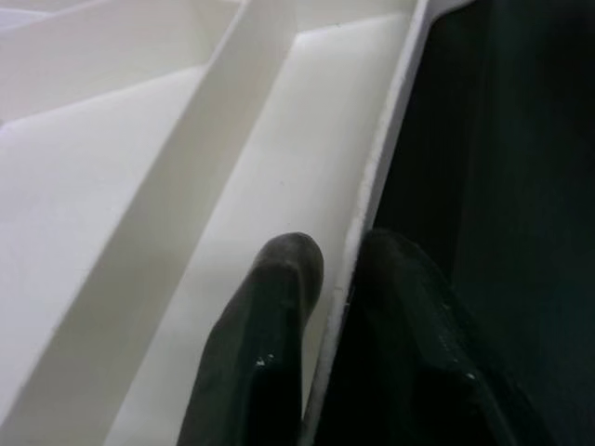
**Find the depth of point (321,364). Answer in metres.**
approximately 0.074 meters

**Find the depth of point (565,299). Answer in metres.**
approximately 0.094 meters

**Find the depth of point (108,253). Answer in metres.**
approximately 0.110 meters

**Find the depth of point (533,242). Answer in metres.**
approximately 0.103 meters

